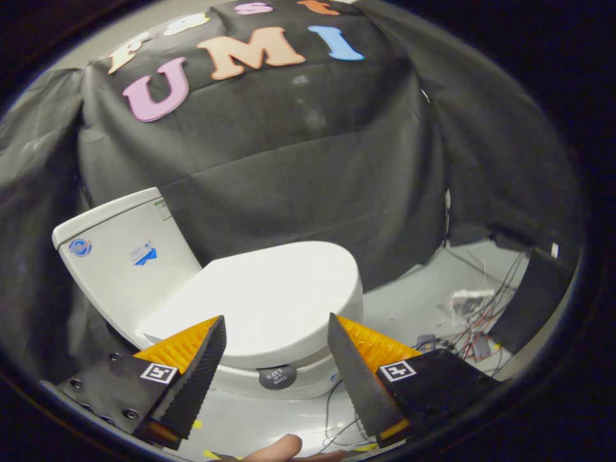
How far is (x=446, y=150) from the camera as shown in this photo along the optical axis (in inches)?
31.37

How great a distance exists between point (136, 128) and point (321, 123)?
727 mm

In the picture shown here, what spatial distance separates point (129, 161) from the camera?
1.812 ft

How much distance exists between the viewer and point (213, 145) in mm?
636

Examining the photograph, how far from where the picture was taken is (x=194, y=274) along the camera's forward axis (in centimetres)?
49.5

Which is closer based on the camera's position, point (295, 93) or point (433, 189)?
point (295, 93)

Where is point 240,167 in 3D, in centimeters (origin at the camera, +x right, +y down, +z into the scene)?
(-23.2, -25.9, 68.5)

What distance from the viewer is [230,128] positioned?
62.7cm

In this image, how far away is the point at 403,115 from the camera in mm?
729

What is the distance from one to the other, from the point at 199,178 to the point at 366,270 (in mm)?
794

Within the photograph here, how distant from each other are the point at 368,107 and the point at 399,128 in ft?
0.548

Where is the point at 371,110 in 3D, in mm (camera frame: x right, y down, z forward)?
(281, -568, 703)

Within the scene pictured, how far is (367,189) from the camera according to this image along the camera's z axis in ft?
2.621

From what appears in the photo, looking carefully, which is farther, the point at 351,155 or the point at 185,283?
the point at 351,155

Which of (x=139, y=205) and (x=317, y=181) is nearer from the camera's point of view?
(x=139, y=205)

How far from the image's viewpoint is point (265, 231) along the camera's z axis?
30.55 inches

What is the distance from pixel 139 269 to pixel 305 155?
2.178 ft
